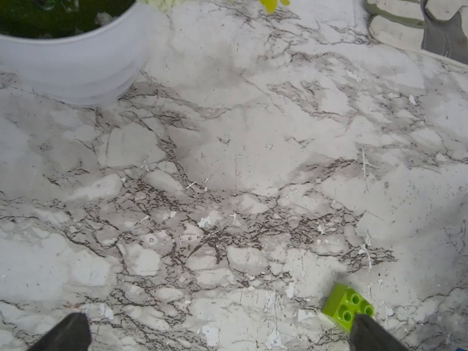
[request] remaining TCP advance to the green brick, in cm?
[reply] Around 10.3 cm
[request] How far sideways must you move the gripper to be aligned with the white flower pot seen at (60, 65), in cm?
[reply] Left by 8.7 cm
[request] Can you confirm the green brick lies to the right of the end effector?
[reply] Yes
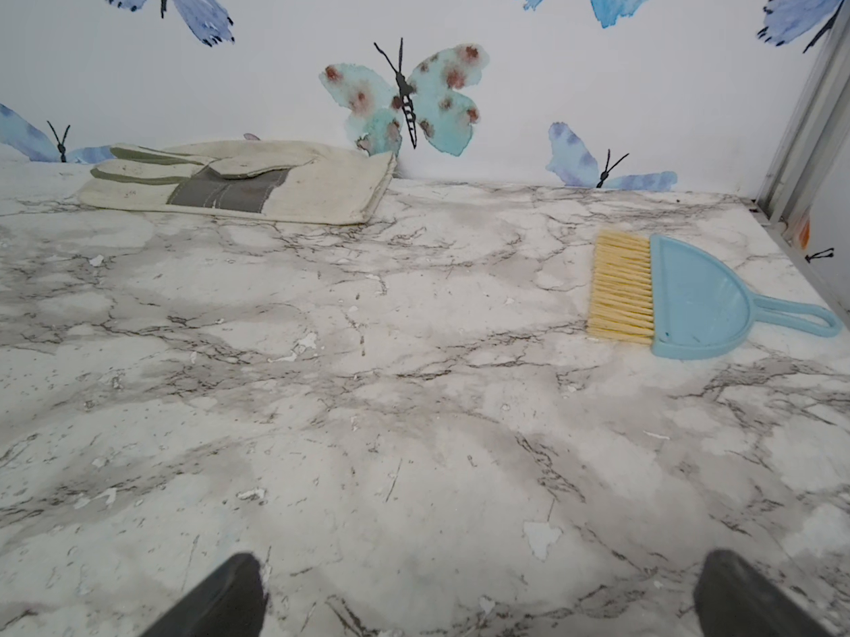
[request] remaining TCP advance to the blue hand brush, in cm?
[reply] Around 21.9 cm
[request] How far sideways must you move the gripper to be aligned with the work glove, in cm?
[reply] Left by 20.7 cm
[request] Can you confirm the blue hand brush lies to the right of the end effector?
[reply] Yes
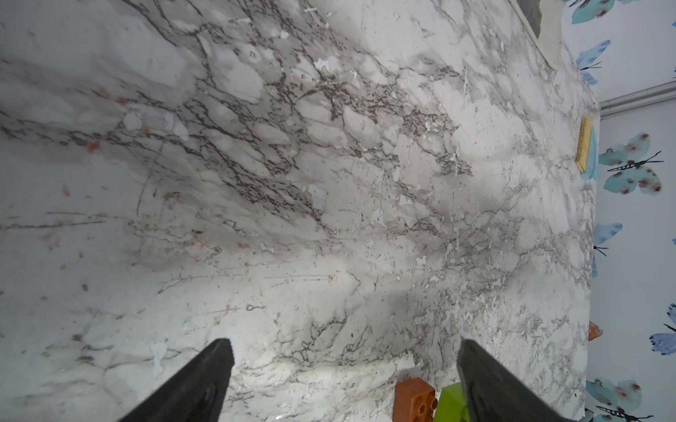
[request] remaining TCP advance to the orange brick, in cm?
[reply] Around 5.0 cm
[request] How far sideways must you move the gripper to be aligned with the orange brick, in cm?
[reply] Right by 6.3 cm
